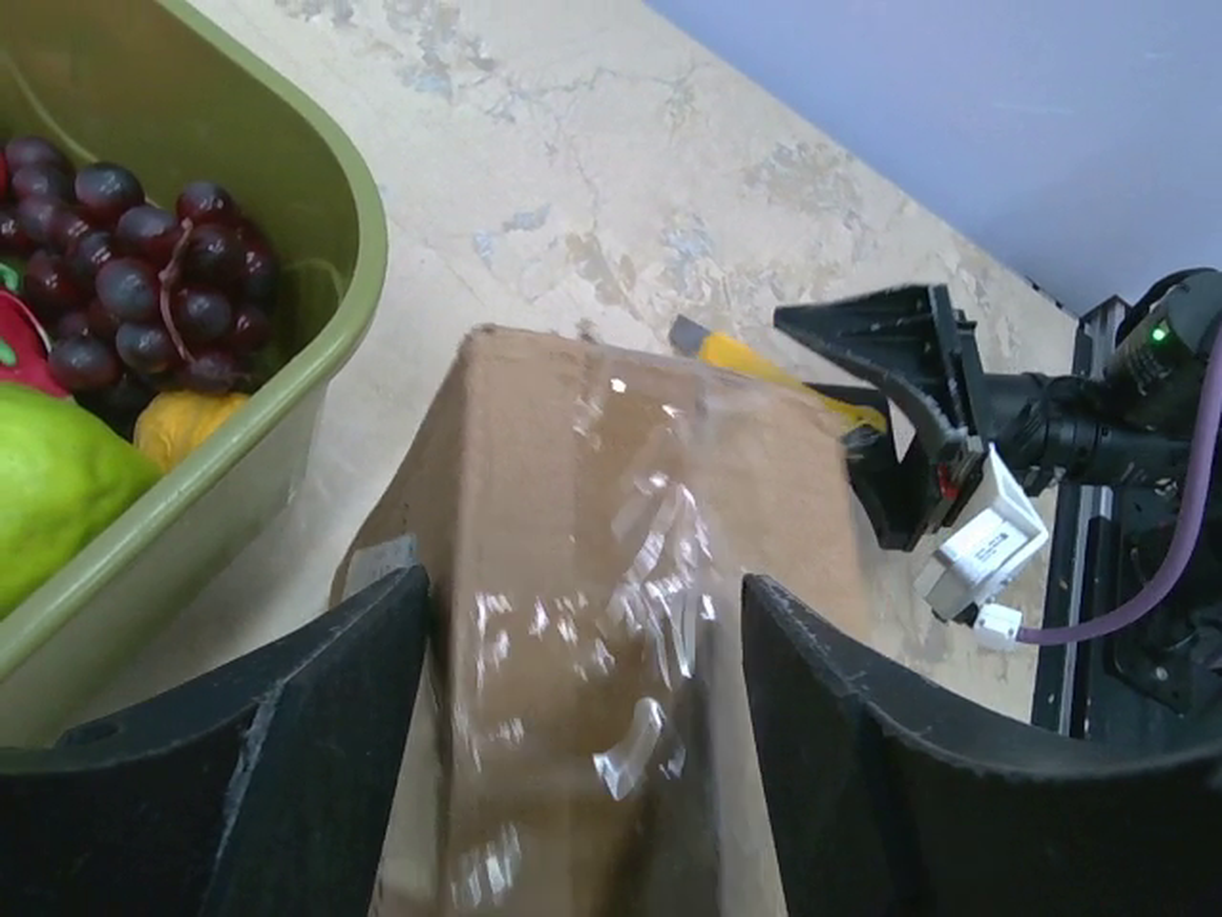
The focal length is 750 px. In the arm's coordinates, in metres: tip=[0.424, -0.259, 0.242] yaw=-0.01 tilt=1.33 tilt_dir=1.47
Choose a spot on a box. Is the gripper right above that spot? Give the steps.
Box: pixel (587, 495)
Going straight down, the gripper lands at: (582, 587)
Error right in the image ≈ 0.000 m
Error up in the image ≈ 0.020 m
Image right, in the arm's axes = (cos(yaw), sin(yaw)) = (cos(-0.01), sin(-0.01)) = (1.000, -0.010)
Image up, in the arm's axes = (-sin(yaw), cos(yaw)) = (0.010, 1.000)
Move = error right · image right + error up · image up = 0.000 · (1.000, -0.010) + 0.020 · (0.010, 1.000) = (0.000, 0.020) m
Target = tip + move = (0.424, -0.259) + (0.000, 0.020) = (0.424, -0.239) m
Length of the move = √(0.000² + 0.020²) = 0.02000 m
Lined up (within 0.02 m)? 0.02000 ≥ 0.02, so no
